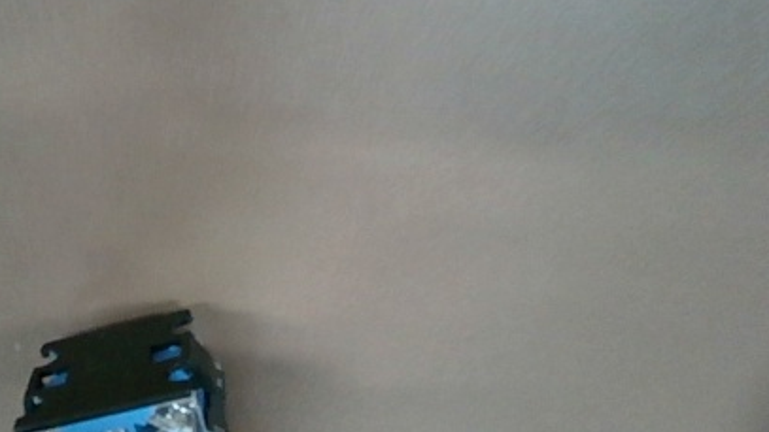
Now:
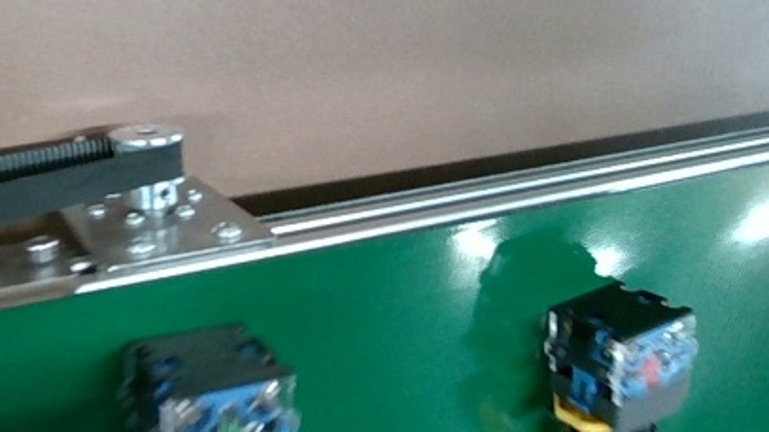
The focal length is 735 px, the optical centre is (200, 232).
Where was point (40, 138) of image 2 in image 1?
out of view
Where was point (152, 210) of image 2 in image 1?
out of view
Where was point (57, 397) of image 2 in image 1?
out of view
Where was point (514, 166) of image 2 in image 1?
out of view
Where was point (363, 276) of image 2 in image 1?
out of view
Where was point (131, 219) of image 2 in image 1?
out of view
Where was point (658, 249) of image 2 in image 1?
out of view
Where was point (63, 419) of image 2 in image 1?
out of view
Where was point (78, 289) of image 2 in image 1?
out of view
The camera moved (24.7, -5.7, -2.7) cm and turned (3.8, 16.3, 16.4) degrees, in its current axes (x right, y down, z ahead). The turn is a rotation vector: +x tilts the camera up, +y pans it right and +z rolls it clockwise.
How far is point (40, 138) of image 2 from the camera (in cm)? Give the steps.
Same point in image 1: out of view, so can't triangulate
Estimated depth ≈ 23.3 cm
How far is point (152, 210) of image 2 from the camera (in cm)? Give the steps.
Same point in image 1: out of view, so can't triangulate
Estimated depth ≈ 21.5 cm
